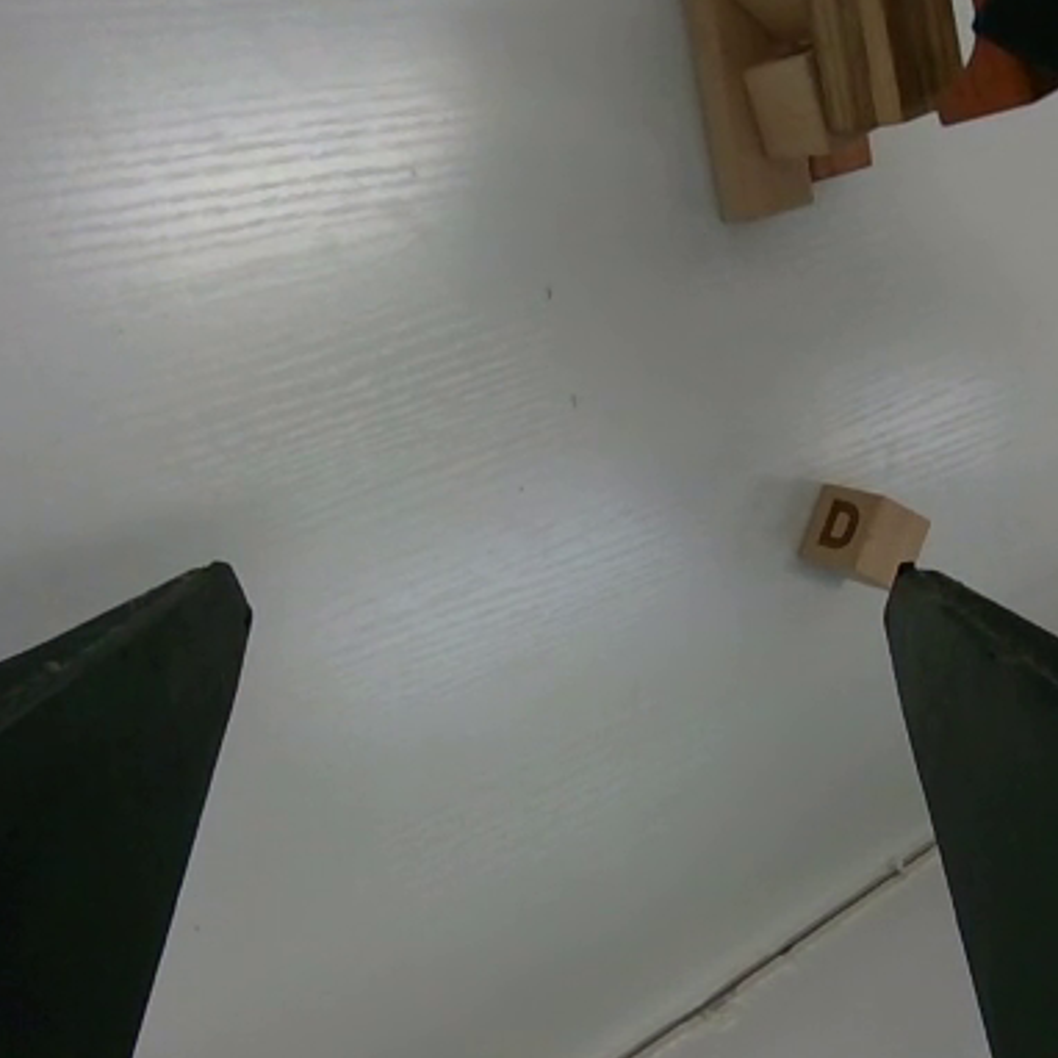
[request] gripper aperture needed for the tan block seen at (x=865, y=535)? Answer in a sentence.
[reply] The real-world width of the tan block seen at (x=865, y=535) is close to 4.0 cm.
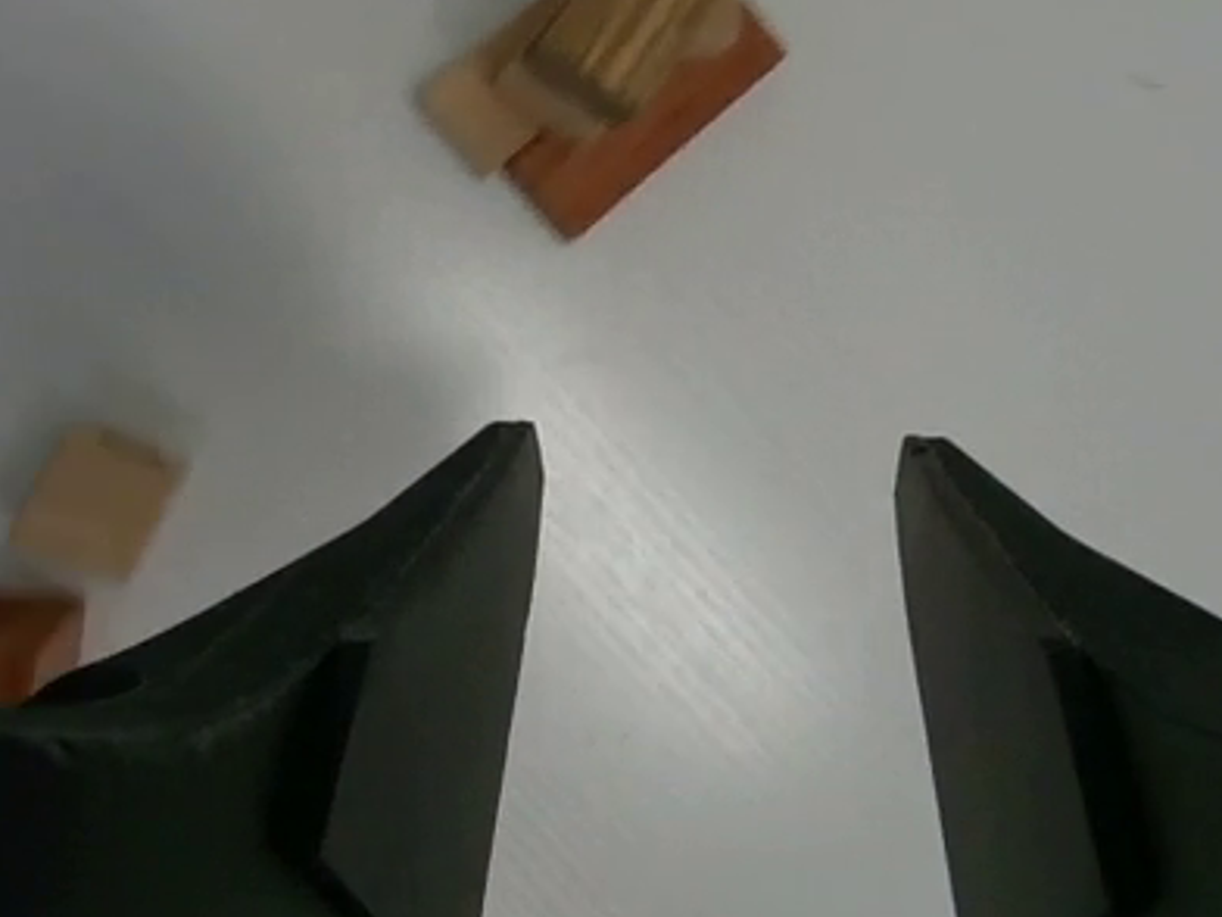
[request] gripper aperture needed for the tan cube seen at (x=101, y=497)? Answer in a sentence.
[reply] The real-world width of the tan cube seen at (x=101, y=497) is close to 2.9 cm.
